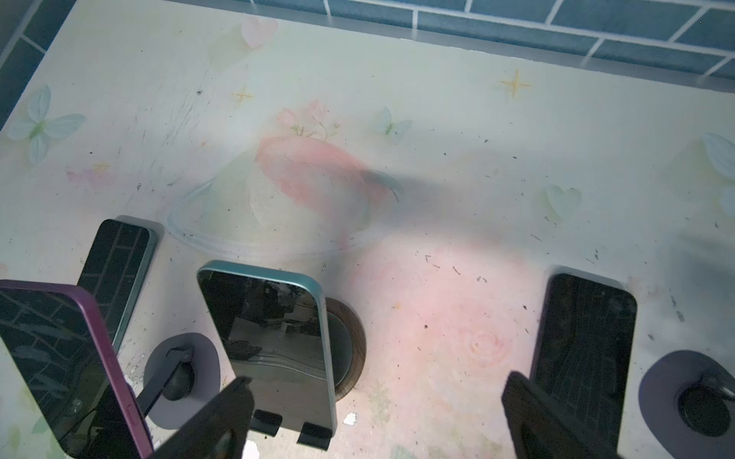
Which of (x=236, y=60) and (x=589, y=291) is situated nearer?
(x=589, y=291)

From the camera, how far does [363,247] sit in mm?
275

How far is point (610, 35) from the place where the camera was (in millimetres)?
290

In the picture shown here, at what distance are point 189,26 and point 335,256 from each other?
385mm

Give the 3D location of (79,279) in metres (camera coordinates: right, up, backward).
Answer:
(-0.328, -0.041, -0.288)

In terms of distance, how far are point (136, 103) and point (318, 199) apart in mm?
293

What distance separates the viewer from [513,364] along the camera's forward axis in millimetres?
239

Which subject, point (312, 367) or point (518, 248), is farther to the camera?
point (518, 248)

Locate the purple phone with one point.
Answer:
(59, 358)

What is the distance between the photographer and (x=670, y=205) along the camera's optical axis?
256 mm

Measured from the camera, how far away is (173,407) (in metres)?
0.26

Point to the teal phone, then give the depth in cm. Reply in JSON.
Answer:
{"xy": [274, 330], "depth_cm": 15.1}

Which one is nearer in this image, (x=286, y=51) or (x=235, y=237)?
(x=235, y=237)

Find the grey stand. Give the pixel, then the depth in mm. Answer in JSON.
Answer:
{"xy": [175, 368], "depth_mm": 246}

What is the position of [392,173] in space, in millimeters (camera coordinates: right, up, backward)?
(22, 69, -290)

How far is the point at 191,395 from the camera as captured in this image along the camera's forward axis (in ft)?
0.85

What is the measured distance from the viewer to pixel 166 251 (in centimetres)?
29.6

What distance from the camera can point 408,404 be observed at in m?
0.24

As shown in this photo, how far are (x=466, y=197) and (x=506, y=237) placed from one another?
0.06 meters

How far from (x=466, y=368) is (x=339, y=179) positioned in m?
0.22
